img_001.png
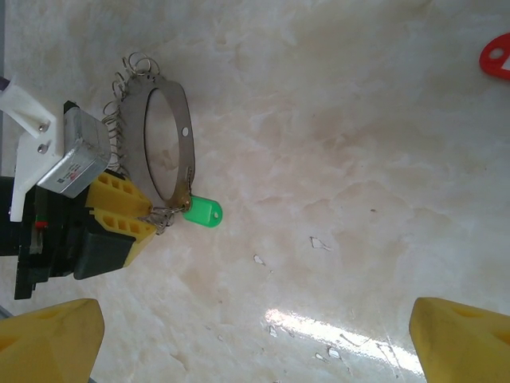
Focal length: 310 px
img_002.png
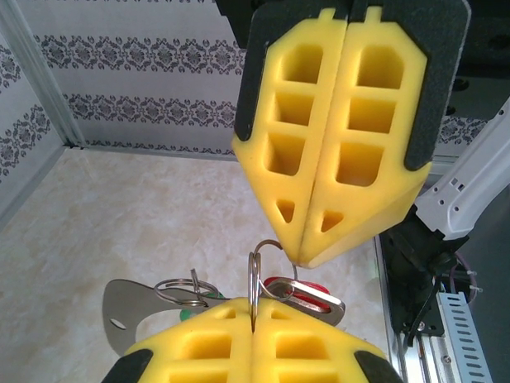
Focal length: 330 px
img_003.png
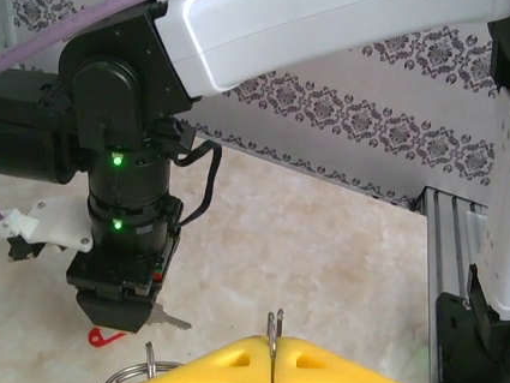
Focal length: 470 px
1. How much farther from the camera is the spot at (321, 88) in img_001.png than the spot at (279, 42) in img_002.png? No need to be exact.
125 mm.
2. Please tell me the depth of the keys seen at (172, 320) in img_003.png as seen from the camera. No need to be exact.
473 mm.
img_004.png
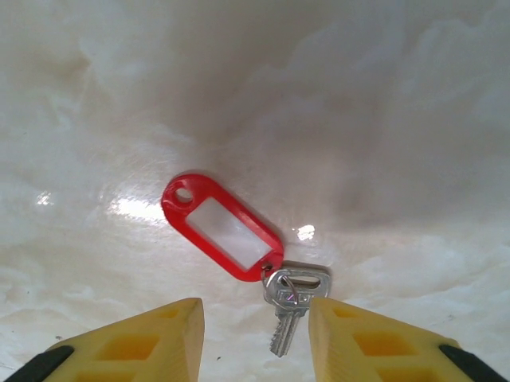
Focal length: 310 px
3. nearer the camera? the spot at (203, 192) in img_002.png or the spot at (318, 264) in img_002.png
The spot at (318, 264) in img_002.png.
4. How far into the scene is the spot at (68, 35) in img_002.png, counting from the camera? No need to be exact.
653 mm.
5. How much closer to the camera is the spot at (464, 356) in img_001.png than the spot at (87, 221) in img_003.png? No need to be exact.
288 mm.
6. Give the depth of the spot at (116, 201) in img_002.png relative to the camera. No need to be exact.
663 mm.
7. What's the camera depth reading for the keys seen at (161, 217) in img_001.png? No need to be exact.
309 mm.
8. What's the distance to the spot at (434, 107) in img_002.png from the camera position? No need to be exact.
74 mm.
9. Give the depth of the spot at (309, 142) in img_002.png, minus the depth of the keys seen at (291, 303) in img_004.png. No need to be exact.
-42 mm.
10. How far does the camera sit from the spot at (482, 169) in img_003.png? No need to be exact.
688 mm.
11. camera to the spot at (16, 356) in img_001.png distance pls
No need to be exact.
62 mm.
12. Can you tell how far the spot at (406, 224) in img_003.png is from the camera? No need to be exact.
659 mm.
